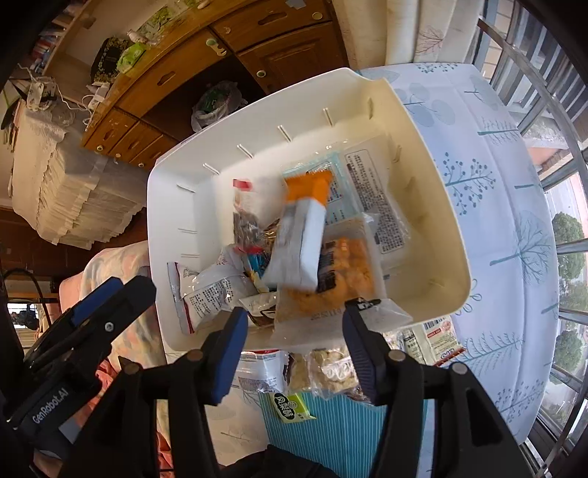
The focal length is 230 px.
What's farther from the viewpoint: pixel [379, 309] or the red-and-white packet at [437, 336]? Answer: The red-and-white packet at [437, 336]
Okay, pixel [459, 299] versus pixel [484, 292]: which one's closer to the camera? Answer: Pixel [459, 299]
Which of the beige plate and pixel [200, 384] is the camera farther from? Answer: Can't see any beige plate
